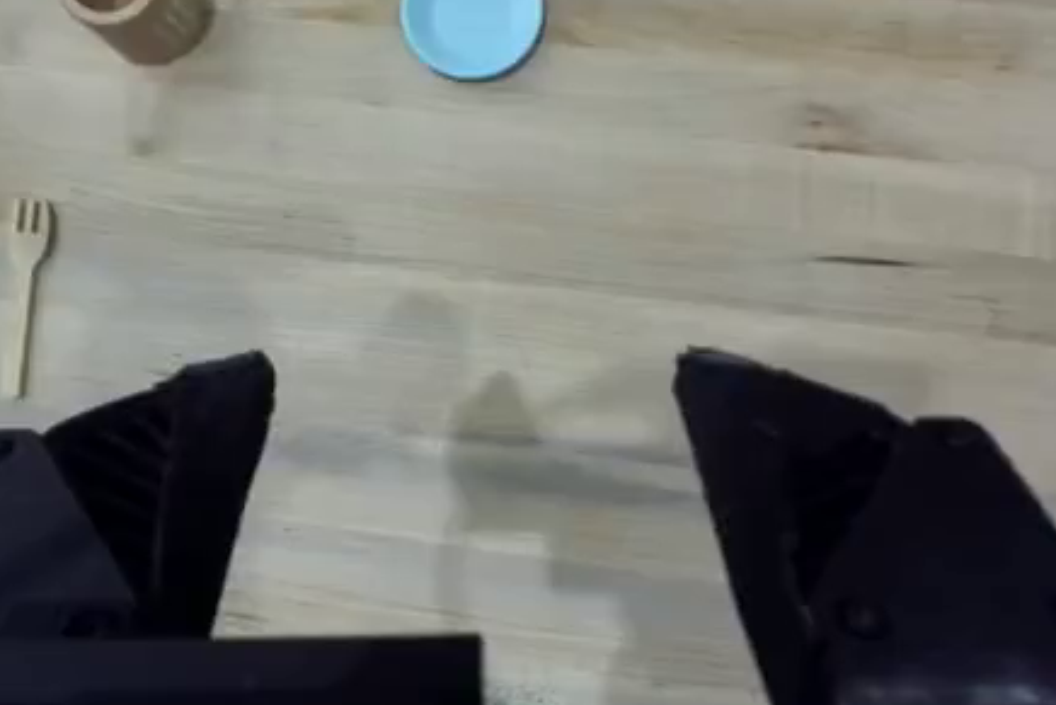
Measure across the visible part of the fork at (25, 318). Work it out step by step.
Actual span: about 11.1 cm
Opposite edges: (22, 394), (31, 200)
Apparent span = sqrt((31 - 22)^2 + (394 - 200)^2) = 194 px
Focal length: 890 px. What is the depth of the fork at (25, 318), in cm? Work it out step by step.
Depth = focal length * actual span / apparent span = 890 * 11.1 / 194 = 50.9 cm
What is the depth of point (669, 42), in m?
0.494
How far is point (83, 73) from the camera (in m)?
0.515
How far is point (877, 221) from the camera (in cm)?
47.8
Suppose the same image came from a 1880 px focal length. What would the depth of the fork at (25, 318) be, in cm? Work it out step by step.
Depth = focal length * actual span / apparent span = 1880 * 11.1 / 194 = 107.6 cm
